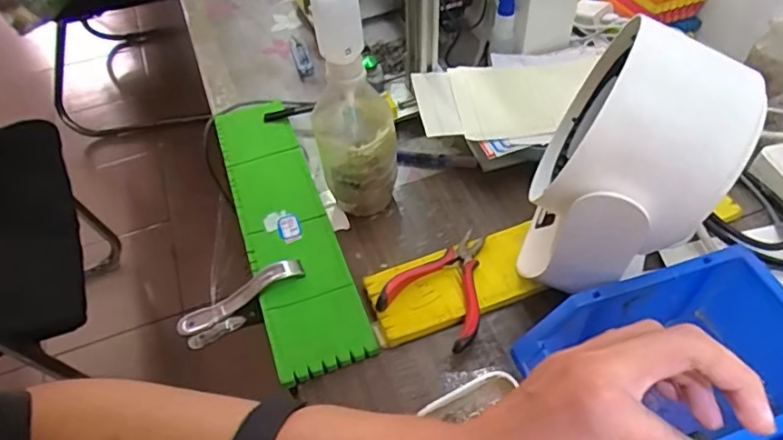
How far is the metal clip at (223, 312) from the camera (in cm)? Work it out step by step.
Edges: (182, 336), (301, 265)
Real size parallel to the image plane: about 12.5 cm
Apparent size = sqrt((301 - 182)^2 + (336 - 265)^2) = 139 px
Focal length: about 550 px
Depth = focal length * real size / apparent size = 550 * 12.5 / 139 = 49.5 cm
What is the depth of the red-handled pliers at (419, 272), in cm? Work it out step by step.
Edges: (466, 232), (466, 347)
Real size parallel to the image plane: about 9.9 cm
Apparent size = 347 - 232 = 115 px
Depth = focal length * real size / apparent size = 550 * 9.9 / 115 = 47.3 cm
